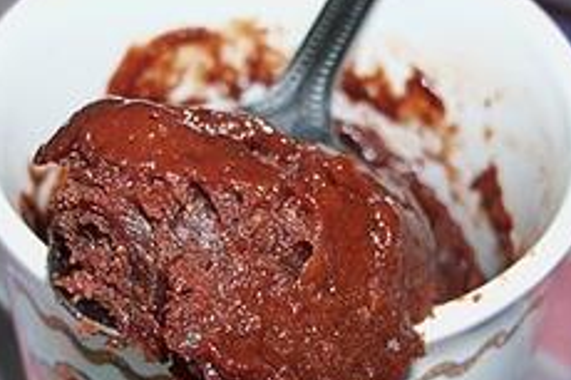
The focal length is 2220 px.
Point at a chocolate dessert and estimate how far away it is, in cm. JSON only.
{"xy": [247, 252], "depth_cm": 25.6}
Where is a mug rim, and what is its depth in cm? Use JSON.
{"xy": [445, 314], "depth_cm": 26.8}
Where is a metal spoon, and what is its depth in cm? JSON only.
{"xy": [331, 23], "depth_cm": 30.5}
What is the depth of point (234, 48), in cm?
32.5
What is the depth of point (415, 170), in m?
0.33
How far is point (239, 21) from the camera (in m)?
0.32
